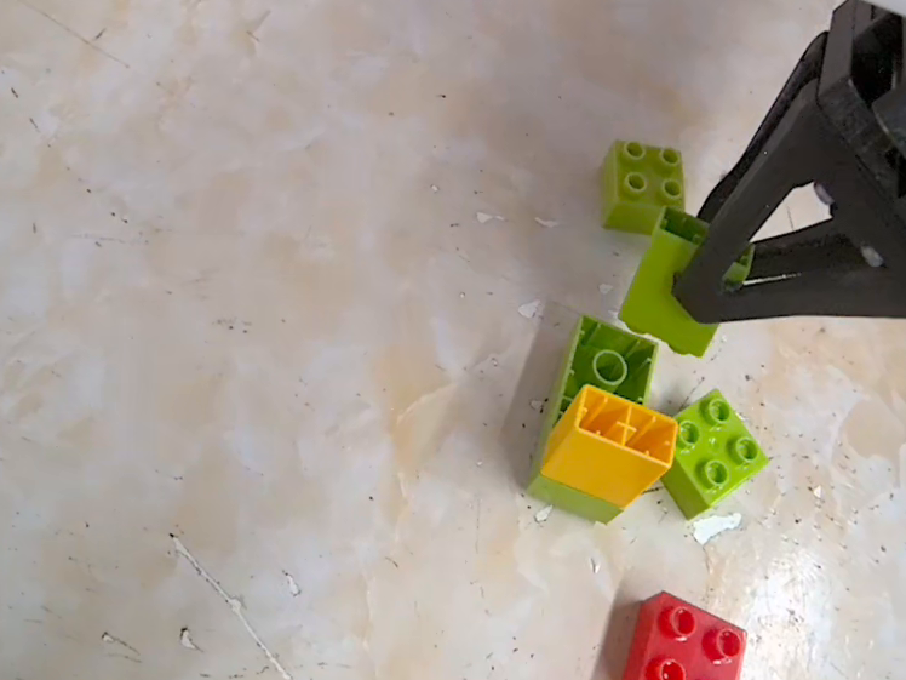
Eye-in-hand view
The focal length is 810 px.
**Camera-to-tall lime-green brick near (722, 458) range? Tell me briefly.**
Depth: 11.7 inches.

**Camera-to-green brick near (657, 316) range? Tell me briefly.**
Depth: 10.7 inches.

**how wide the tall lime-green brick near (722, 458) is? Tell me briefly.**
Maybe 1.5 inches.

